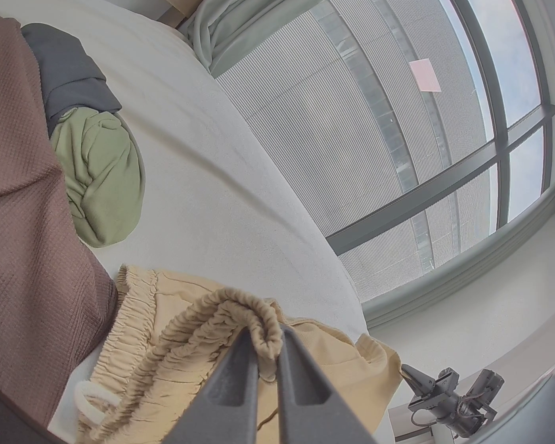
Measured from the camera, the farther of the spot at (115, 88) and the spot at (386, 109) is the spot at (386, 109).
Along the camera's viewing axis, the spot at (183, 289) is 18.1 centimeters out.
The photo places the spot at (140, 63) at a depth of 29.5 centimeters.
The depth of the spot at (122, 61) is 24.2 centimeters.
